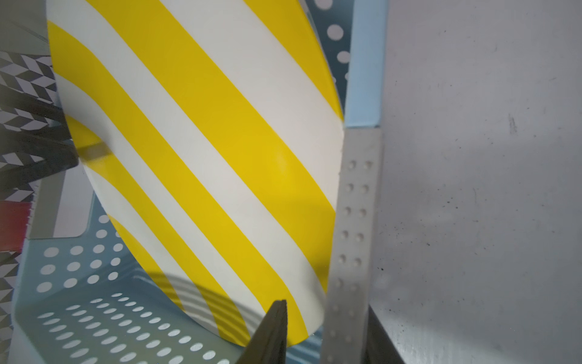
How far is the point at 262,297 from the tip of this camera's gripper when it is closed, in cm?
5.8

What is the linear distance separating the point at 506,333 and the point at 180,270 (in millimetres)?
221

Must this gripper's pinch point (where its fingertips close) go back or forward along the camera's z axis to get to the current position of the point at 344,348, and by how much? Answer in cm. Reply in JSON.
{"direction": "back", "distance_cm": 3.4}

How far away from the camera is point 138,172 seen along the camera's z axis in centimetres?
15.7

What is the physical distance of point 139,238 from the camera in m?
0.189

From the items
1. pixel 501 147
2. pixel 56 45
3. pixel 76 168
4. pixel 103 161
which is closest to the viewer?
pixel 501 147

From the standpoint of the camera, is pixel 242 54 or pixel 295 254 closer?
pixel 242 54

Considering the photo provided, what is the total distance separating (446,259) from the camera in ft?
0.397

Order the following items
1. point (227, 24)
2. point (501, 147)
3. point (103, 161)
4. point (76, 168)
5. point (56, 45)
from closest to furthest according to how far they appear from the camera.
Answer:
point (227, 24) < point (501, 147) < point (56, 45) < point (103, 161) < point (76, 168)

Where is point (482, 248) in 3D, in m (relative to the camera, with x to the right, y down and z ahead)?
(0.104, 0.033, 0.115)

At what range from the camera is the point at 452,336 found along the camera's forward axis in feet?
0.377

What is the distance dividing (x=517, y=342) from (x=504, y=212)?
62 mm

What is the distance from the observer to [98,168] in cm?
17.9

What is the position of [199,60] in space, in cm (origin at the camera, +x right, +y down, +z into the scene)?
(-5.0, -5.9, 10.3)

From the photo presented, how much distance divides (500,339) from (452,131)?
11.0cm

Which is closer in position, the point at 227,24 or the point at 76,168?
the point at 227,24

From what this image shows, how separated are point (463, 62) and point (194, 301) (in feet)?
0.855

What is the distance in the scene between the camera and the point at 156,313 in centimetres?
17.9

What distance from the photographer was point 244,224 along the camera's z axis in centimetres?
12.7

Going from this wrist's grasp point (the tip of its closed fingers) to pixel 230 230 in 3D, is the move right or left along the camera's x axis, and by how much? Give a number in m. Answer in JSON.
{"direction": "left", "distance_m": 0.045}

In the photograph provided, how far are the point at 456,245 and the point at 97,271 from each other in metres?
0.321

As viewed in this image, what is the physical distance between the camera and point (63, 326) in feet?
0.534

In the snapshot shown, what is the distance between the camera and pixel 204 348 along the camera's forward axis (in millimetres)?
160

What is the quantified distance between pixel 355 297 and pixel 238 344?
150 mm

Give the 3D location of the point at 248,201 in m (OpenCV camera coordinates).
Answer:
(-0.029, 0.008, 0.120)

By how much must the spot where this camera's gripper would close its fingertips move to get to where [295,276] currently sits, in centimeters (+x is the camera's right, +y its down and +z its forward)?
(-0.2, 0.1, 3.0)

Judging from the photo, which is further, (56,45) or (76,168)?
(76,168)
